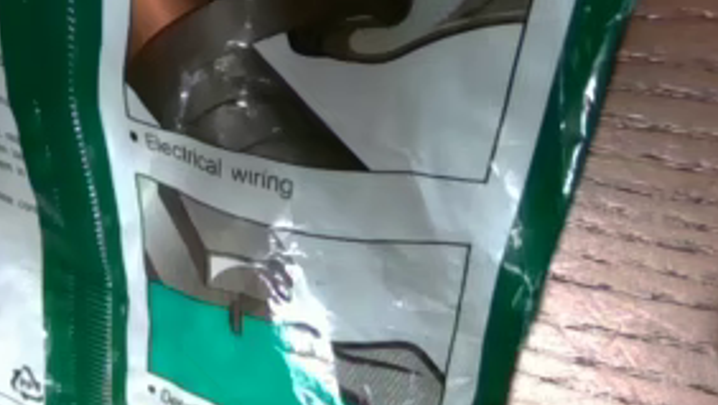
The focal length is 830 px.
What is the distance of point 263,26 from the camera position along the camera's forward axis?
11.1 cm

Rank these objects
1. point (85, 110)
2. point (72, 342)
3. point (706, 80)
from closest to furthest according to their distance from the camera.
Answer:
point (706, 80) → point (85, 110) → point (72, 342)

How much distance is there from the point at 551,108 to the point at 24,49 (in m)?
0.082

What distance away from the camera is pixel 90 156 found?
0.130 m

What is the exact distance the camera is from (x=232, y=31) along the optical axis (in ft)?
0.372

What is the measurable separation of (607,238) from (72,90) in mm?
82

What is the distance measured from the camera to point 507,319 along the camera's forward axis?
0.119m

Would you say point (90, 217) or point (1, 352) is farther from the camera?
point (1, 352)

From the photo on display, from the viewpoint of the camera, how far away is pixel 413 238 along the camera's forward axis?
11.6 cm

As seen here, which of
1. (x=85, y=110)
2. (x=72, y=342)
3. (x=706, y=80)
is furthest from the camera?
(x=72, y=342)

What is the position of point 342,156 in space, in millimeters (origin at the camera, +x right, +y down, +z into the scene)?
(-3, -6, 115)

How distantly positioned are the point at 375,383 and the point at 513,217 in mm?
34

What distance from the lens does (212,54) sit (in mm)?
115

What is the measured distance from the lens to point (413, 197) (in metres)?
0.114

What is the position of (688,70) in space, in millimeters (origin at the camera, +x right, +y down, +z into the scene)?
(37, -15, 100)

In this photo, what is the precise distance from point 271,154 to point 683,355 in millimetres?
61

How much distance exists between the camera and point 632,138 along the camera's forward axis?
105 mm

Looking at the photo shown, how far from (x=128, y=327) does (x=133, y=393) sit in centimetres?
1.4

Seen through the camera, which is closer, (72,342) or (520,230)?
(520,230)

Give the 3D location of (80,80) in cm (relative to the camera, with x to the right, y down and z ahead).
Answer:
(-4.4, -1.9, 12.5)

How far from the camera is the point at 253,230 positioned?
122 millimetres

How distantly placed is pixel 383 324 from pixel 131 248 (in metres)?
0.044
